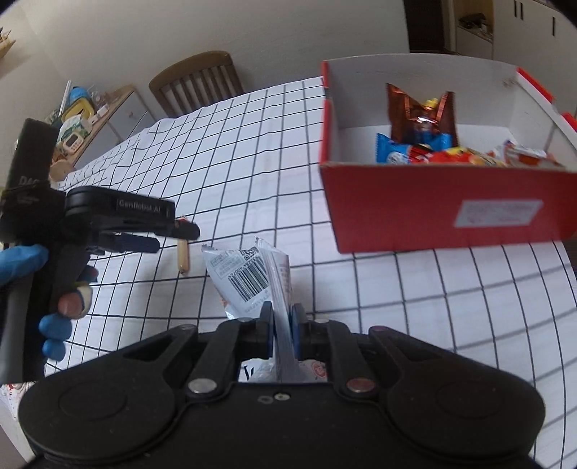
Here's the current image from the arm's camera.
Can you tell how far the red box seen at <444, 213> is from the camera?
roughly 6.8 inches
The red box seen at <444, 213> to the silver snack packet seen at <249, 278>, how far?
roughly 5.8 inches
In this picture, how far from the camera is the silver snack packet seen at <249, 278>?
roughly 6.1 inches
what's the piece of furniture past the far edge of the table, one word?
Chair
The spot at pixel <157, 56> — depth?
roughly 34.9 inches
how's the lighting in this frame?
Bright and fairly even
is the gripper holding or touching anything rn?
Yes, it looks to have a silvery-white packet between its fingers.
